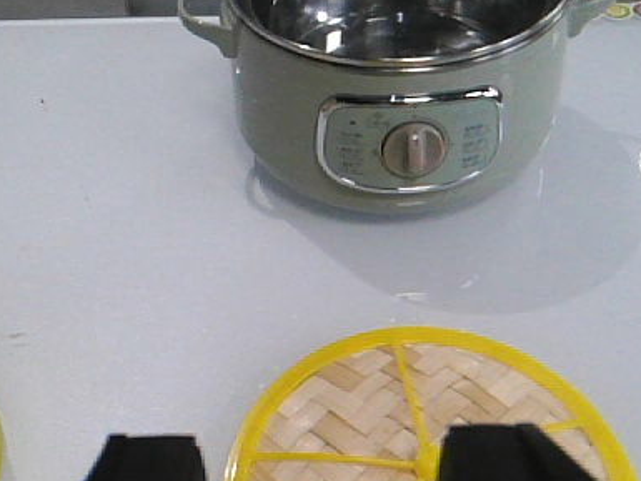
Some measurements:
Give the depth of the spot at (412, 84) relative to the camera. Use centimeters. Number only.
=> 50.6
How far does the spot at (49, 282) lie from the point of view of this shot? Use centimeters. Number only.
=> 57.9
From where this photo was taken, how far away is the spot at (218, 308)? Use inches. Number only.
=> 22.0
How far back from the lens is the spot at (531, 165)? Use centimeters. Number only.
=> 65.3
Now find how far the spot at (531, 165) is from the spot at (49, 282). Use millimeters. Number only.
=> 377
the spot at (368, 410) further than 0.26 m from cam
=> yes
